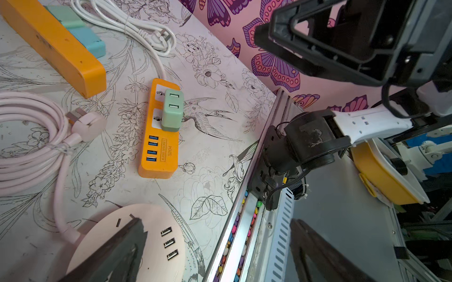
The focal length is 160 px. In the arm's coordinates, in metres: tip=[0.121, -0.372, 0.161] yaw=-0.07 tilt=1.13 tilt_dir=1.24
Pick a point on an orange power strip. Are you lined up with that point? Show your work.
Orange power strip: at (160, 142)
Going straight down, the gripper lands at: (168, 239)
Error right in the picture ≈ -0.031 m
Error up in the picture ≈ 0.114 m
Picture right, in the arm's axes = (cos(yaw), sin(yaw)) = (cos(-0.07), sin(-0.07)) = (0.998, -0.070)
Picture up, in the arm's axes = (-sin(yaw), cos(yaw)) = (0.070, 0.998)
Move = error right × picture right + error up × picture up = -0.031 × (0.998, -0.070) + 0.114 × (0.070, 0.998) = (-0.023, 0.116) m
Target = tip + move = (0.121, -0.372) + (-0.023, 0.116) = (0.098, -0.256) m
Distance to move = √((-0.023)² + 0.116²) = 0.118 m
Lined up (within 0.02 m)? 0.118 ≥ 0.02, so no
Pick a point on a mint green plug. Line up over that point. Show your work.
Mint green plug: at (173, 104)
Going straight down, the gripper lands at: (168, 239)
Error right in the picture ≈ -0.030 m (as if seen from straight overhead; perspective puts the point's pixel right of the landing spot)
Error up in the picture ≈ 0.151 m
Picture right, in the arm's axes = (cos(yaw), sin(yaw)) = (cos(-0.07), sin(-0.07)) = (0.998, -0.070)
Picture up, in the arm's axes = (-sin(yaw), cos(yaw)) = (0.070, 0.998)
Move = error right × picture right + error up × picture up = -0.030 × (0.998, -0.070) + 0.151 × (0.070, 0.998) = (-0.019, 0.153) m
Target = tip + move = (0.121, -0.372) + (-0.019, 0.153) = (0.102, -0.219) m
Distance to move = √((-0.019)² + 0.153²) = 0.154 m
Lined up to begin with (within 0.02 m)? 0.154 ≥ 0.02, so no
